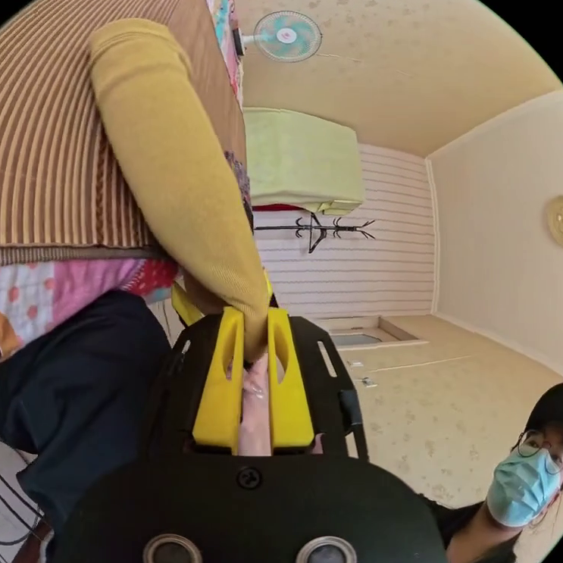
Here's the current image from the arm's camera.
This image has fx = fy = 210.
1. Given the point at <382, 221> and the point at <376, 381>, return the one farther from the camera. Answer in a sentence.
From the camera's viewpoint, the farther of the point at <382, 221> and the point at <376, 381> is the point at <382, 221>.
2. Find the distance between the point at <431, 341> and the camera. Tell me briefly.
The point at <431, 341> is at a depth of 5.9 feet.
3. is the point at <377, 190> further away than 20 feet from cam
nope
4. Let me know the depth of the point at <270, 162>. Answer in a sentence.
The estimated depth of the point at <270, 162> from the camera is 6.5 feet.
